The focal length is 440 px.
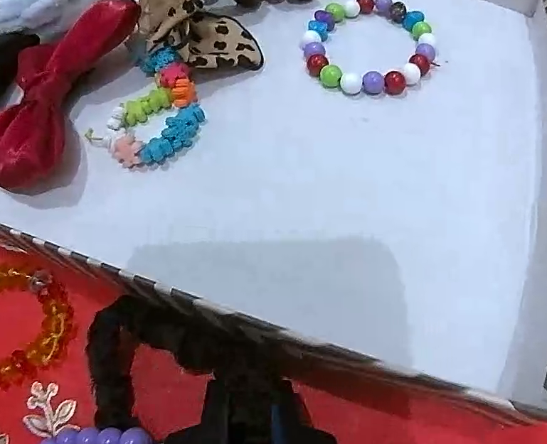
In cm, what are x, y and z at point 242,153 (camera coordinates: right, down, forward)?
(-1.1, -2.6, 16.5)

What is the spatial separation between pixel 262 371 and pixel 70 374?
0.222 feet

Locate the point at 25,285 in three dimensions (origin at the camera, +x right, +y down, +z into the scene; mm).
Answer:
(-94, 22, 146)

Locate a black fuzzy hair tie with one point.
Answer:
(120, 348)

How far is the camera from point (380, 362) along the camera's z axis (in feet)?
0.30

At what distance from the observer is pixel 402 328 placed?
0.421 feet

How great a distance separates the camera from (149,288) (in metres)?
0.11

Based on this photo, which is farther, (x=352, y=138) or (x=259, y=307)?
(x=352, y=138)

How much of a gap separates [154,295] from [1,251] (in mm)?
95

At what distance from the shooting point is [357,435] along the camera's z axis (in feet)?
0.38

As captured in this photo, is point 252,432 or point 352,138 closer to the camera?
point 252,432

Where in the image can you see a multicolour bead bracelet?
(370, 45)

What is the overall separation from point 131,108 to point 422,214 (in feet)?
0.41

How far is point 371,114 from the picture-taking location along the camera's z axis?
17.0 centimetres

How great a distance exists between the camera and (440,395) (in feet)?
0.31

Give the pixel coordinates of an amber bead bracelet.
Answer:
(15, 326)

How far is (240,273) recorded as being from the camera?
14.2 cm

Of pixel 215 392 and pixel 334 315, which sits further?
pixel 334 315

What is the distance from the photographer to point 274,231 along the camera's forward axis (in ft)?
0.48

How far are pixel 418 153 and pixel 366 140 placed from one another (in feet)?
0.07

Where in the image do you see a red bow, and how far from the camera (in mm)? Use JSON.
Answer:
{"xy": [42, 99], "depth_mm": 171}
